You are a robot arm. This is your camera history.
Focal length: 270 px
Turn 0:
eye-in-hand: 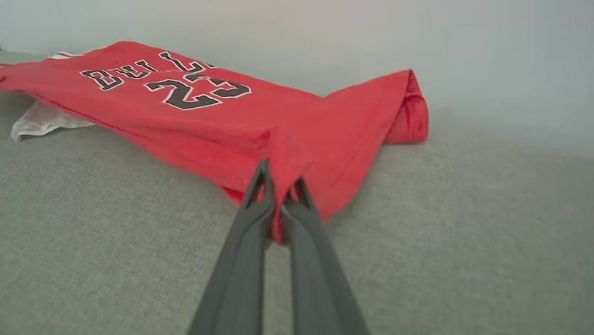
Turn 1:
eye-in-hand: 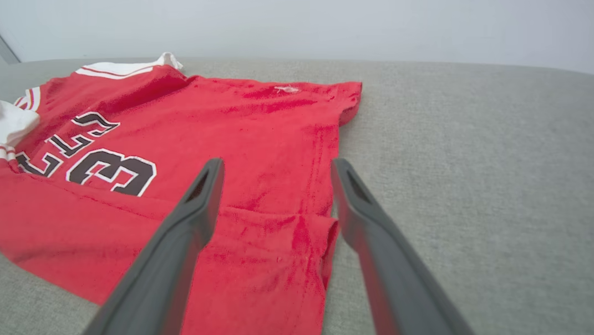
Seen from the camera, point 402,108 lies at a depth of twenty-seven centimetres.
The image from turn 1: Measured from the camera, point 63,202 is nineteen centimetres away.
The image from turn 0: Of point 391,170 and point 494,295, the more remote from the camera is point 391,170.
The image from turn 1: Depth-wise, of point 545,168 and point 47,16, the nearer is point 545,168.
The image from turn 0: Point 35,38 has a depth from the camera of fifty centimetres.
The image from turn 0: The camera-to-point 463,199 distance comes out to twenty-two centimetres.
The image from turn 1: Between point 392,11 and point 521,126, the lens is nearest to point 521,126.
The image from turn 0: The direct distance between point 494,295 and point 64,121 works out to thirty-seven centimetres.
